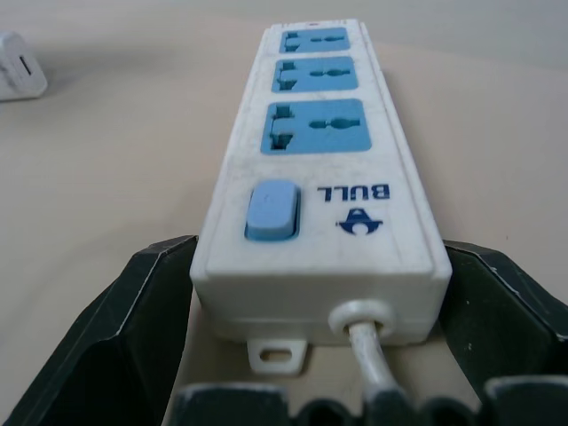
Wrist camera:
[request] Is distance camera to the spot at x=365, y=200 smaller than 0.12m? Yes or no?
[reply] yes
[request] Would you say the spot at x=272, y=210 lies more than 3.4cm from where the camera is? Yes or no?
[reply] yes
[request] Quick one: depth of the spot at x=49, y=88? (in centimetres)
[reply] It's roughly 23.9cm from the lens.
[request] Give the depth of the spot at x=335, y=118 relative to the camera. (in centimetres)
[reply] Approximately 11.3cm.
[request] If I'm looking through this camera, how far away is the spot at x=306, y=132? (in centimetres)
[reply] Its depth is about 10.9cm.
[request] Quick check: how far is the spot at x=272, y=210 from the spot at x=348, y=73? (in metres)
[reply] ~0.086m
